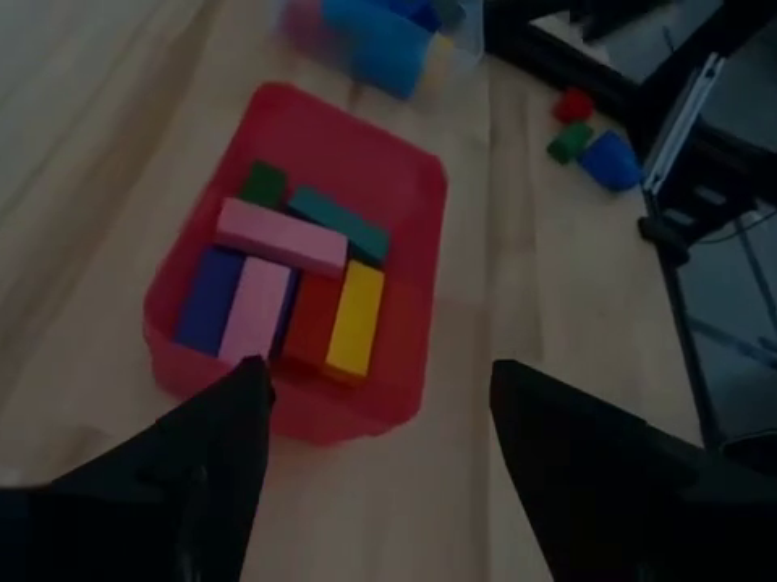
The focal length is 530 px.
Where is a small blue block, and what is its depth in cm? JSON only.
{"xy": [607, 160], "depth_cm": 51.9}
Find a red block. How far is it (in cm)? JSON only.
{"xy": [572, 110], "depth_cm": 55.9}
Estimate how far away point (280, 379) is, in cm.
28.2
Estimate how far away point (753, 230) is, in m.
2.683
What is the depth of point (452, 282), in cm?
37.8
